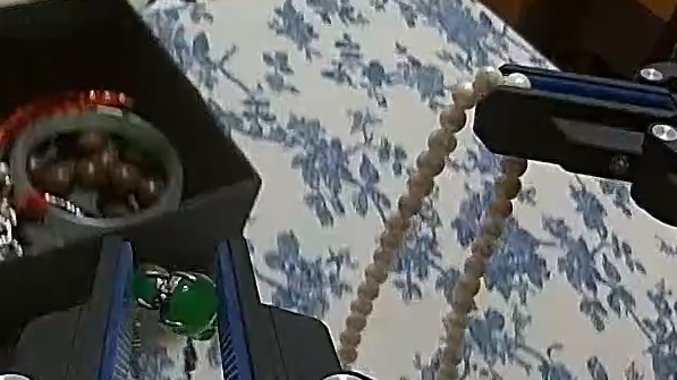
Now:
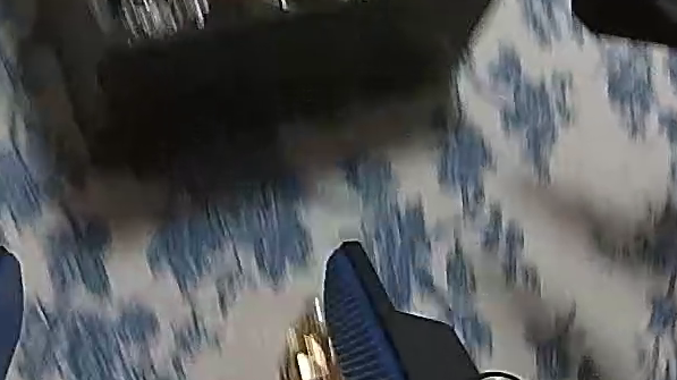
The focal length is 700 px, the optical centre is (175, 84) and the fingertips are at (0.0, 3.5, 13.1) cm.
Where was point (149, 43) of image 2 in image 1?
out of view
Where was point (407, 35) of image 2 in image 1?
[180, 246]
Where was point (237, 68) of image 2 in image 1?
[27, 289]
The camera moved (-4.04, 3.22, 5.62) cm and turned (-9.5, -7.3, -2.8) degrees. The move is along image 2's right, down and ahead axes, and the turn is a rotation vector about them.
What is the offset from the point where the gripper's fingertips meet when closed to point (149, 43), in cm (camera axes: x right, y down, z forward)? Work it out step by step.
In image 1: out of view, so can't triangulate
Depth by eye ≈ 15.3 cm
Right of the camera = (x - centre x) * depth / focal length = (149 - 175) * 15.3 / 700 = -0.6 cm
Down from the camera = (y - centre y) * depth / focal length = (43 - 84) * 15.3 / 700 = -0.9 cm
Offset = (right, down, depth) - fingertips = (-0.6, -0.9, 15.3) - (0.0, 3.5, 13.1) = (-0.6, -4.4, 2.2) cm
Between the fingers? no
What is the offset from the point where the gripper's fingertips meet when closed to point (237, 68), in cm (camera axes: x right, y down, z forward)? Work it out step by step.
In image 1: (27, 289)
Lens distortion: too large to triangulate
Depth by eye ≈ 17.4 cm
Right of the camera = (x - centre x) * depth / focal length = (237 - 175) * 17.4 / 700 = 1.5 cm
Down from the camera = (y - centre y) * depth / focal length = (68 - 84) * 17.4 / 700 = -0.4 cm
Offset = (right, down, depth) - fingertips = (1.5, -0.4, 17.4) - (0.0, 3.5, 13.1) = (1.5, -3.9, 4.3) cm
Between the fingers? no
